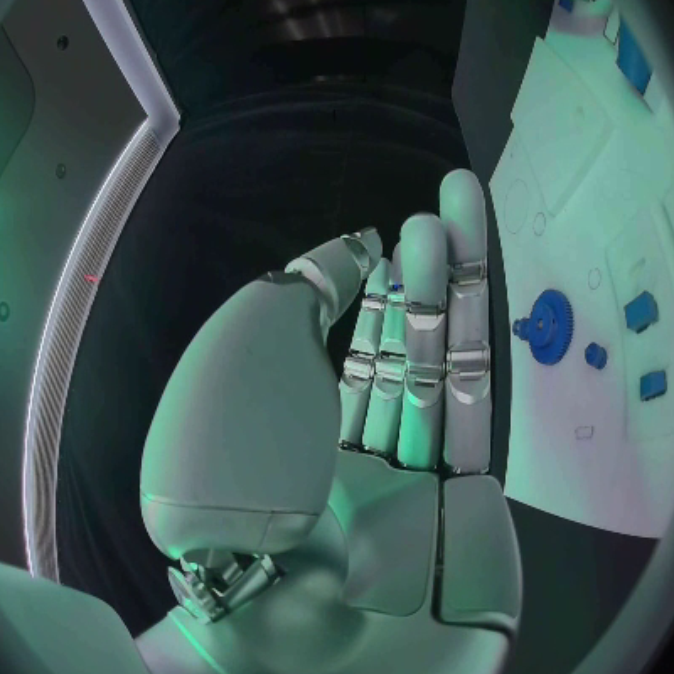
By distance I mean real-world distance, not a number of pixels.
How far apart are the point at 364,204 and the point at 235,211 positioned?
0.476 m

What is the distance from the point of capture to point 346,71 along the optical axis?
2.871 feet

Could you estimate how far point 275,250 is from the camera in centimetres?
65.1

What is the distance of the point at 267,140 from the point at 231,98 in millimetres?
725

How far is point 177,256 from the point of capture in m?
0.743

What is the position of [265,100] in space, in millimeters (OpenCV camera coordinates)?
(-377, -1047, 943)

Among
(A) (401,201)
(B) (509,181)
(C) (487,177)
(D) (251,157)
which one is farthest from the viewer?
(D) (251,157)

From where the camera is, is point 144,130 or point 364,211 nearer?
point 364,211

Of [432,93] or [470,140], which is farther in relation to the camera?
[432,93]

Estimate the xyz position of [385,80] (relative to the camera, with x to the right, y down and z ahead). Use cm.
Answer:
(25.9, -98.2, 81.1)

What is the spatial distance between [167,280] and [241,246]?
35.5 cm

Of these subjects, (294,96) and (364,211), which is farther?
(294,96)

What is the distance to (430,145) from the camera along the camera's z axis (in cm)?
64.6

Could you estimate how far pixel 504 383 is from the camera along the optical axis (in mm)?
269

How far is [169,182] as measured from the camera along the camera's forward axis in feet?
3.068

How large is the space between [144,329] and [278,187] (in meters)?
0.683

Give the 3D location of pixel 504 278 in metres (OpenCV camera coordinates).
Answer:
(0.249, -0.063, 0.282)

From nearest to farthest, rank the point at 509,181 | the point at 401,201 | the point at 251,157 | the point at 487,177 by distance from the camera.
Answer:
the point at 509,181 → the point at 487,177 → the point at 401,201 → the point at 251,157

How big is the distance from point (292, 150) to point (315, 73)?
0.592 metres

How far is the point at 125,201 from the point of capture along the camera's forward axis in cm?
93.9

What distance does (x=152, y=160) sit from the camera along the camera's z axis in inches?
41.74

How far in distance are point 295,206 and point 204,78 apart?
1347 millimetres

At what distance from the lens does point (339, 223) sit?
24.85 inches
